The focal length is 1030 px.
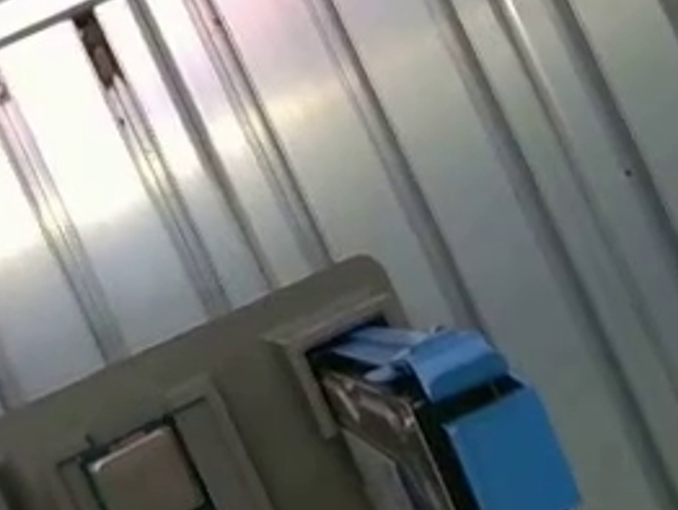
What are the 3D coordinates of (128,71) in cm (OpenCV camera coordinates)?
(-7.6, -6.6, 36.4)

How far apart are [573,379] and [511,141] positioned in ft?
0.29

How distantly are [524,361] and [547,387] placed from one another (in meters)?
0.01

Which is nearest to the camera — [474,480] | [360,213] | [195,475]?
[474,480]

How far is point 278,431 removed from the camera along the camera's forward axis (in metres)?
0.36

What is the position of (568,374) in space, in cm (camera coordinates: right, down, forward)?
(8.2, 4.3, 38.6)

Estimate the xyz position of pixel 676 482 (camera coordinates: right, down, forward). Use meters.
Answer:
(0.122, 0.083, 0.391)

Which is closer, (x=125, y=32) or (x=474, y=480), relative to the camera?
(x=474, y=480)

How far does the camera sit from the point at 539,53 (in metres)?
0.39

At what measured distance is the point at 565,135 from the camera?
1.285 ft

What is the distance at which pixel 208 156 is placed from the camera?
1.212ft

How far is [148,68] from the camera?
36.5cm

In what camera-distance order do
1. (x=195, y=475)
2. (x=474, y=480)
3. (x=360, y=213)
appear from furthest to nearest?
1. (x=360, y=213)
2. (x=195, y=475)
3. (x=474, y=480)

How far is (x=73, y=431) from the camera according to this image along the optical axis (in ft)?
1.13

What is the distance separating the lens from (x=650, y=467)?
0.39 metres

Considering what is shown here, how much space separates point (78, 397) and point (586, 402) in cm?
18.3

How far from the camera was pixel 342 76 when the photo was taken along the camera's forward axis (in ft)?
1.25

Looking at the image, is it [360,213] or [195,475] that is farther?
[360,213]

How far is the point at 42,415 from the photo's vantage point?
34.4 cm

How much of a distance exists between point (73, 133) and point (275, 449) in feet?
0.43

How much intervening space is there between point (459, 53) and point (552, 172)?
0.06 metres

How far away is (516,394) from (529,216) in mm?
181
